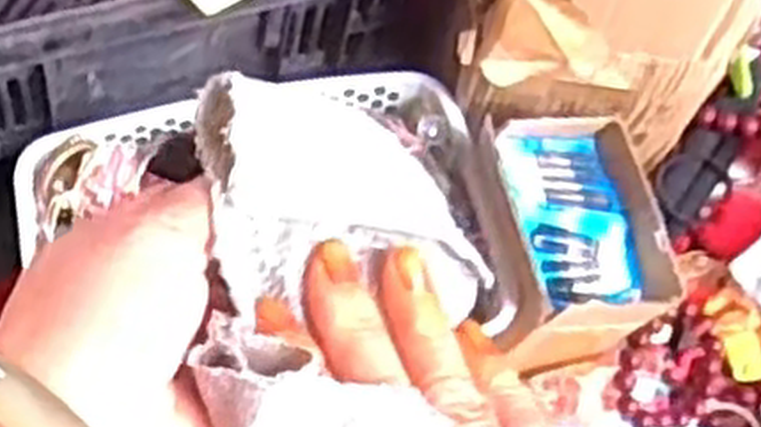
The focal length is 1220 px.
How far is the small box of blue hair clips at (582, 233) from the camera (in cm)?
78.0
